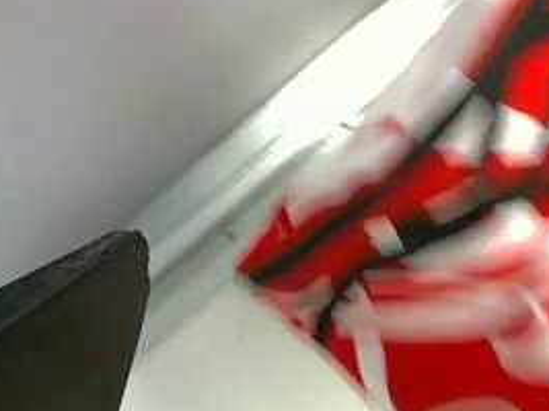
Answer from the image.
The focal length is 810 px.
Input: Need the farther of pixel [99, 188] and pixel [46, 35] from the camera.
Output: Pixel [99, 188] is the more distant one.
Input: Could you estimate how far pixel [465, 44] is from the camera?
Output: Pixel [465, 44] sits about 10.0 in away.
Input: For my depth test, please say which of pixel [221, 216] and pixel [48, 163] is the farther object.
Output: I'd go with pixel [221, 216].
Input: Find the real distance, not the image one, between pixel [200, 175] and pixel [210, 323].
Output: They're about 2.2 in apart.
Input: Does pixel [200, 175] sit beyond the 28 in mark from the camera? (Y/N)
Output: N
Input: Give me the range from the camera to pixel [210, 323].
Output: It's 12.3 in away.
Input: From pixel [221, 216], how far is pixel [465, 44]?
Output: Estimated: 4.6 in.
